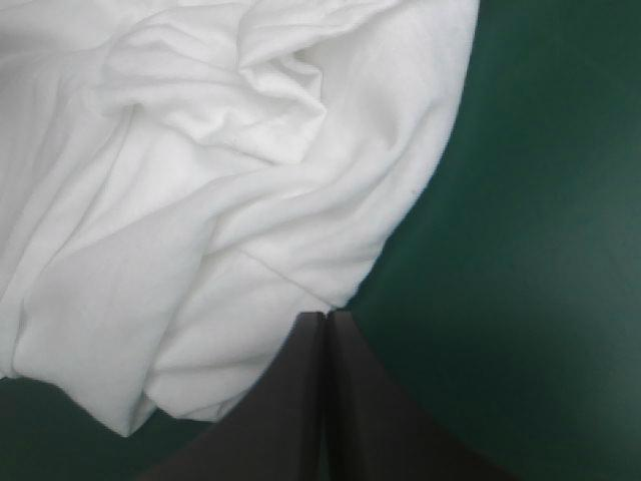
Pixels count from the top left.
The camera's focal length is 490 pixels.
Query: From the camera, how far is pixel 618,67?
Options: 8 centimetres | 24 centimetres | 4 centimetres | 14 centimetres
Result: 14 centimetres
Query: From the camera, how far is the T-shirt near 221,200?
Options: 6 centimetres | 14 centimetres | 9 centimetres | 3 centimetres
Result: 14 centimetres
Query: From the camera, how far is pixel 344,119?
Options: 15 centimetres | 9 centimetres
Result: 15 centimetres
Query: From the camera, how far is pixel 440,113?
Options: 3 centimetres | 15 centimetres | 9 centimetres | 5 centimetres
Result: 15 centimetres
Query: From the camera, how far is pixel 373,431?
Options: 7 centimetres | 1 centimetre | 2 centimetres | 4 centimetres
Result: 7 centimetres
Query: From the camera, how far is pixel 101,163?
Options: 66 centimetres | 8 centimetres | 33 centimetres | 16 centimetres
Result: 16 centimetres
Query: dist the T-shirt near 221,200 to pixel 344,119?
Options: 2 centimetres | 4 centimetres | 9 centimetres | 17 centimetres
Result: 4 centimetres
